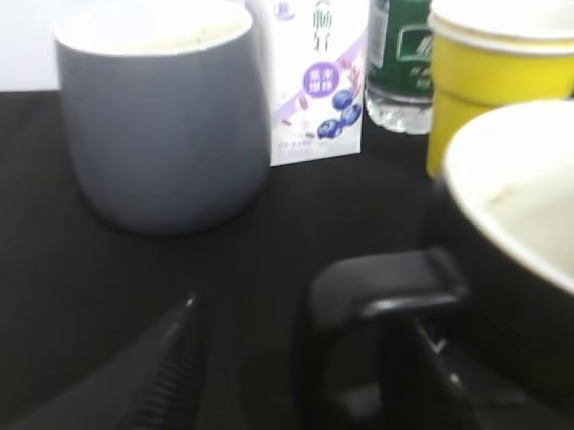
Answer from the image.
Estimate depth: the surface at (462, 204). I need it in centimetres. Answer: 10.7 centimeters
is the surface at (48, 5) behind the surface at (314, 115) depth-wise
Reply YES or NO. Answer: YES
The surface at (462, 204) from the surface at (333, 44), distance, in centimetres? Answer: 14.9 centimeters
Measure how far the surface at (385, 302) and the surface at (330, 16) are from each other. I need it in centimetres. Answer: 16.5 centimeters
What's the distance from my viewpoint to the surface at (333, 44), in centimetres? Answer: 23.2 centimeters
Pick the farther one: the surface at (385, 302) or the surface at (330, 16). Answer: the surface at (330, 16)
At what distance from the camera does the surface at (516, 92) appear, in centimetres? Answer: 20.0 centimeters
